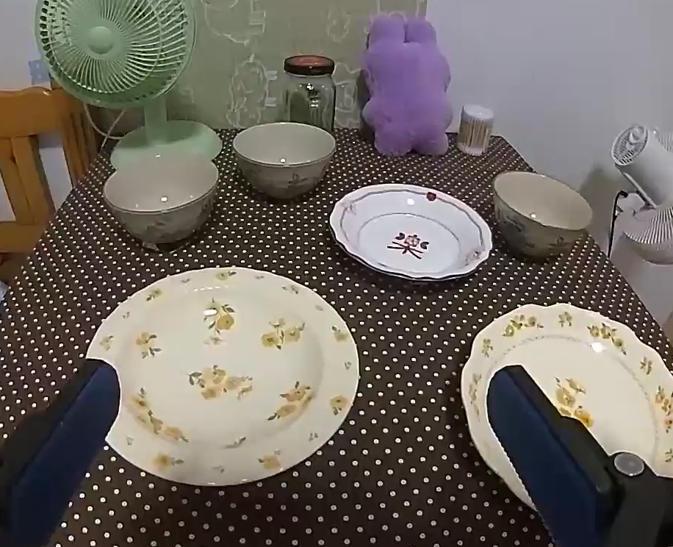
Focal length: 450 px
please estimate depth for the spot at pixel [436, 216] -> Roughly 51.6 cm
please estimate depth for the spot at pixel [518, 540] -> Roughly 25.0 cm
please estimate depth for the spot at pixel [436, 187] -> Roughly 59.8 cm
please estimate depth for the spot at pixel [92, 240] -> Roughly 45.8 cm
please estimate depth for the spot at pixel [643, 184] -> Roughly 68.6 cm
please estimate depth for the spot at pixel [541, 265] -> Roughly 48.3 cm
